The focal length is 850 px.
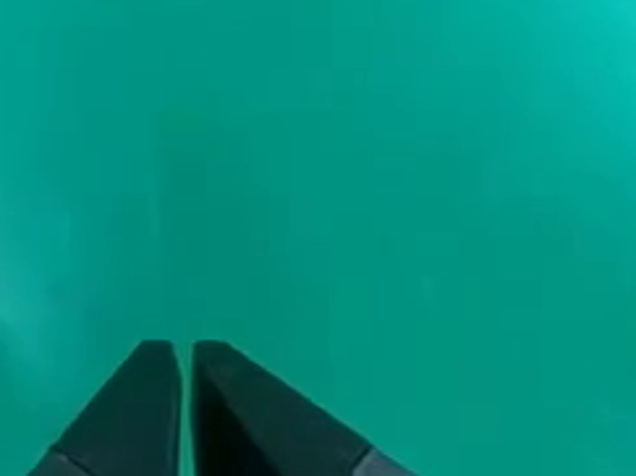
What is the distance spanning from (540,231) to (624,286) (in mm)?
15

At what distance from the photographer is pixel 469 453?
0.449 ft

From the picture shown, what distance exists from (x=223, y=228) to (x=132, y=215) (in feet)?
0.05

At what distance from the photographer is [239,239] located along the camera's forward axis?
13.1cm

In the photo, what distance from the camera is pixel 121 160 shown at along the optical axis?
5.02 inches

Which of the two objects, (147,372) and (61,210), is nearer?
(147,372)

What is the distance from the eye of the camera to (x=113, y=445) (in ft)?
0.24

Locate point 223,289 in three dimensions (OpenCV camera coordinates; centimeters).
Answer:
(-1.5, 0.8, 13.0)

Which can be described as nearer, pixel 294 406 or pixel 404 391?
pixel 294 406

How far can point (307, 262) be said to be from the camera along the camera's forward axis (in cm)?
13.3

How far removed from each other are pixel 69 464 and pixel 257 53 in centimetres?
7.9

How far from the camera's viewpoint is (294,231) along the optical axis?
132 millimetres

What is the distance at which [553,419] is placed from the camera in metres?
0.14

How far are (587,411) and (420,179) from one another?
4.3 centimetres

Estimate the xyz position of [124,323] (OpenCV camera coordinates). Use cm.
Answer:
(-2.9, 1.3, 12.7)

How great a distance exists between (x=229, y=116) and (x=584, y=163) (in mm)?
54

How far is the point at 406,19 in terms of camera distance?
136mm

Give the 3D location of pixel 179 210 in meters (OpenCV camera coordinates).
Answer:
(-0.021, -0.004, 0.129)

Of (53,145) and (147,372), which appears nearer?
(147,372)

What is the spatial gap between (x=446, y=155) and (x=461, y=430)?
4.2cm

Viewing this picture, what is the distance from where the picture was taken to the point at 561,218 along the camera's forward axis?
0.14 m
